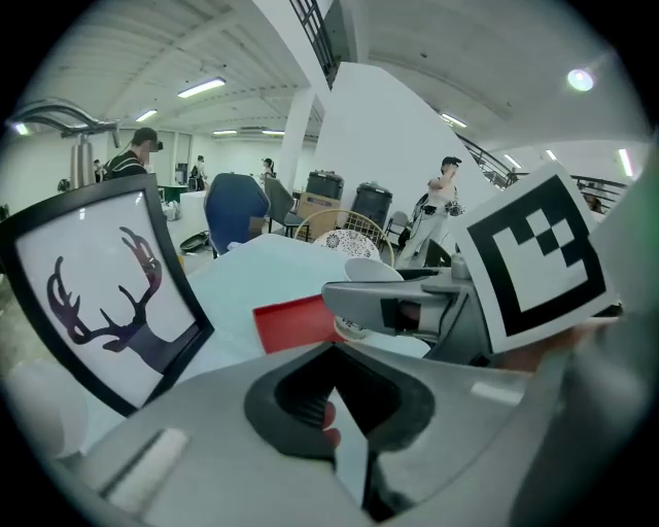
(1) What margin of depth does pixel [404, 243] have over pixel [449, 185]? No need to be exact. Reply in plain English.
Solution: How much farther pixel [404, 243] is than pixel [449, 185] from the camera: 0.6 m.
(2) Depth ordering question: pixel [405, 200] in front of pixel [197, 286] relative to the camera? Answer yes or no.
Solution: No.
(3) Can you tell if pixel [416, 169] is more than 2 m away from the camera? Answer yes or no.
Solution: Yes.
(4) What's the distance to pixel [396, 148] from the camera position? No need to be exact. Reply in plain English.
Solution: The scene depth at pixel [396, 148] is 2.3 m.
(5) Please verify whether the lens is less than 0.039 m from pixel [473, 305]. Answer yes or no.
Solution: No.
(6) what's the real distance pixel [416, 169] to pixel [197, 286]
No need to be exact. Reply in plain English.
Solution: Measured in 3D, the distance from pixel [416, 169] to pixel [197, 286] is 3.4 m.
